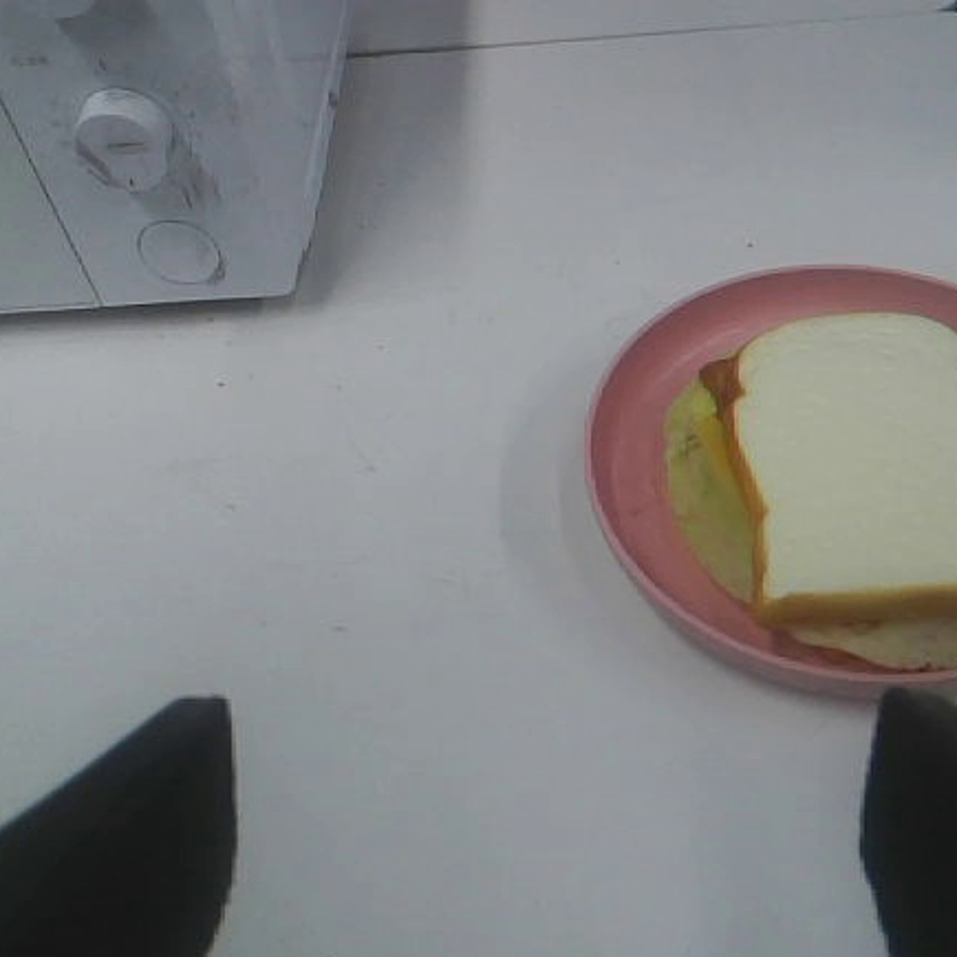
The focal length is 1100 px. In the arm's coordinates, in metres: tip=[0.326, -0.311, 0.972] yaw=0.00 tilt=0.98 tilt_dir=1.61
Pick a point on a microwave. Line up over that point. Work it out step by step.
Microwave: pixel (51, 153)
Spot straight below the gripper: below the picture
Offset right in the picture ≈ -0.211 m
Offset up in the picture ≈ 0.339 m
Picture right, in the arm's axes = (cos(yaw), sin(yaw)) = (cos(0.00), sin(0.00)) = (1.000, 0.000)
Picture up, in the arm's axes = (-sin(yaw), cos(yaw)) = (0.000, 1.000)
Move = offset right * picture right + offset up * picture up = -0.211 * (1.000, 0.000) + 0.339 * (0.000, 1.000) = (-0.211, 0.339) m
Goal = tip + move = (0.326, -0.311) + (-0.211, 0.339) = (0.115, 0.028) m
Length of the move = sqrt((-0.211)^2 + 0.339^2) = 0.399 m
Lined up before moving (within 0.02 m)? 0.399 >= 0.02, so no
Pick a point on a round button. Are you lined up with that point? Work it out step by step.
Round button: pixel (179, 252)
Spot straight below the gripper: below the picture
Offset right in the picture ≈ -0.174 m
Offset up in the picture ≈ 0.337 m
Picture right, in the arm's axes = (cos(yaw), sin(yaw)) = (cos(0.00), sin(0.00)) = (1.000, 0.000)
Picture up, in the arm's axes = (-sin(yaw), cos(yaw)) = (0.000, 1.000)
Move = offset right * picture right + offset up * picture up = -0.174 * (1.000, 0.000) + 0.337 * (0.000, 1.000) = (-0.174, 0.337) m
Goal = tip + move = (0.326, -0.311) + (-0.174, 0.337) = (0.152, 0.026) m
Length of the move = sqrt((-0.174)^2 + 0.337^2) = 0.379 m
Lined up (within 0.02 m)? 0.379 >= 0.02, so no
